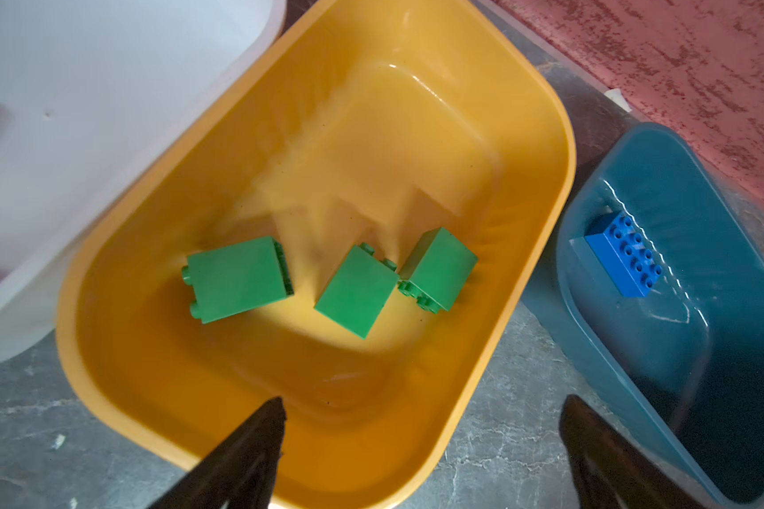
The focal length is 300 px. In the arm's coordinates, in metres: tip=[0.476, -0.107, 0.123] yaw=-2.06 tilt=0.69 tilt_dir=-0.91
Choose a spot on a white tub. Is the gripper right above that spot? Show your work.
White tub: pixel (122, 56)
Where the gripper would land: (366, 354)
Gap right in the image ≈ -0.141 m
Gap up in the image ≈ 0.161 m
Image right, in the arm's axes = (cos(yaw), sin(yaw)) = (cos(-2.06), sin(-2.06)) = (-0.470, -0.883)
Image up, in the arm's axes = (-sin(yaw), cos(yaw)) = (0.883, -0.470)
Move = gap right × image right + gap up × image up = -0.141 × (-0.470, -0.883) + 0.161 × (0.883, -0.470) = (0.208, 0.049) m
Goal = tip + move = (0.476, -0.107) + (0.208, 0.049) = (0.684, -0.058) m
Distance to move = √(0.208² + 0.049²) = 0.214 m
Lined up (within 0.02 m)? 0.214 ≥ 0.02, so no
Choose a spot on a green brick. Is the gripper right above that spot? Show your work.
Green brick: pixel (359, 290)
Where the gripper would land: (366, 354)
Gap right in the image ≈ -0.010 m
Gap up in the image ≈ 0.038 m
Image right, in the arm's axes = (cos(yaw), sin(yaw)) = (cos(-2.06), sin(-2.06)) = (-0.470, -0.883)
Image up, in the arm's axes = (-sin(yaw), cos(yaw)) = (0.883, -0.470)
Move = gap right × image right + gap up × image up = -0.010 × (-0.470, -0.883) + 0.038 × (0.883, -0.470) = (0.038, -0.009) m
Goal = tip + move = (0.476, -0.107) + (0.038, -0.009) = (0.514, -0.116) m
Distance to move = √(0.038² + (-0.009)²) = 0.039 m
Lined up (within 0.02 m)? 0.039 ≥ 0.02, so no
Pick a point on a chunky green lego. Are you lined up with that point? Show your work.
Chunky green lego: pixel (237, 277)
Where the gripper would land: (366, 354)
Gap right in the image ≈ -0.069 m
Gap up in the image ≈ 0.044 m
Image right, in the arm's axes = (cos(yaw), sin(yaw)) = (cos(-2.06), sin(-2.06)) = (-0.470, -0.883)
Image up, in the arm's axes = (-sin(yaw), cos(yaw)) = (0.883, -0.470)
Move = gap right × image right + gap up × image up = -0.069 × (-0.470, -0.883) + 0.044 × (0.883, -0.470) = (0.071, 0.040) m
Goal = tip + move = (0.476, -0.107) + (0.071, 0.040) = (0.547, -0.067) m
Distance to move = √(0.071² + 0.040²) = 0.081 m
Lined up (within 0.02 m)? 0.081 ≥ 0.02, so no
